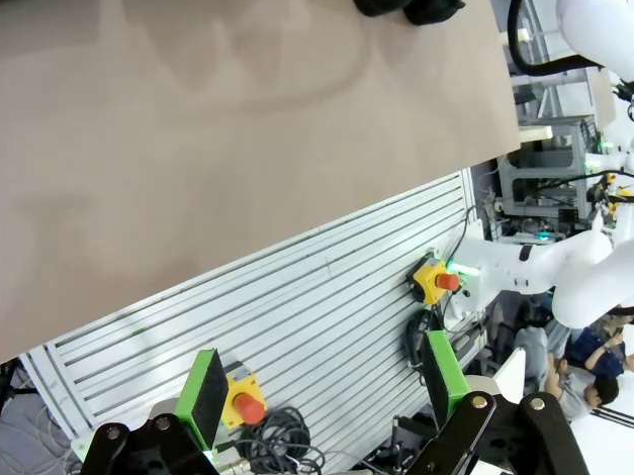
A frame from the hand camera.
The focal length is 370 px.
[request] How far is it from the spot at x=437, y=239 over to the grey slatted panel at x=327, y=291?
[reply] 34.6 cm
[request] What distance is the grey slatted panel at x=327, y=291 from the camera at?
[reply] 67.4 cm
[request] Please verify whether the lens is less than 100 cm from the spot at x=277, y=358. Reply YES or NO.
[reply] YES
[request] Calculate the distance from the spot at x=59, y=409 to the spot at x=390, y=464.
[reply] 74.5 cm
